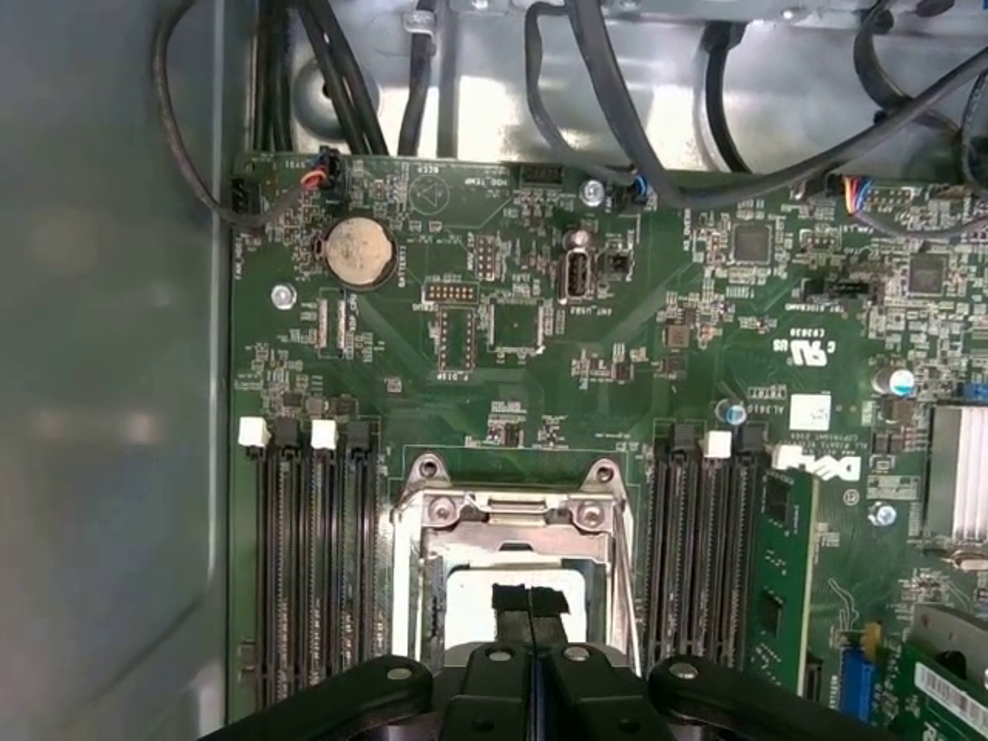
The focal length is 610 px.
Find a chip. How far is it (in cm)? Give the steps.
Location: (752, 238)
Edge pixels: (752, 224), (752, 263)
Size in the image = 263 − 224 = 39 px
Real size ≈ 1.2 cm
Distance from the camera = focal length × real size ÷ size in the image = 610 × 1.2 ÷ 39 = 18.8 cm
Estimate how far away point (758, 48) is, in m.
0.20
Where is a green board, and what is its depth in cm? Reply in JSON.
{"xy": [460, 358], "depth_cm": 19.4}
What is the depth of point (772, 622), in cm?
18.2
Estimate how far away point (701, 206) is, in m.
0.18
